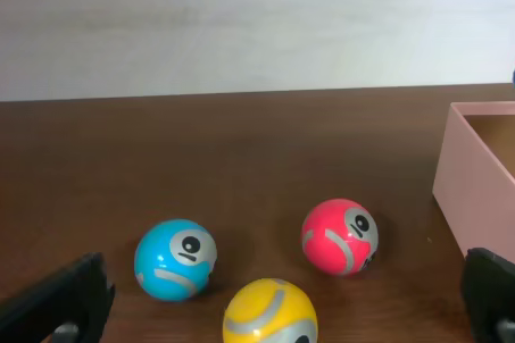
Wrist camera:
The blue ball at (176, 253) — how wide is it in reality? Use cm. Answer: 5.3 cm.
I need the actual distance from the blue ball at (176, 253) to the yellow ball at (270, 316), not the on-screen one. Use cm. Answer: 8.2 cm.
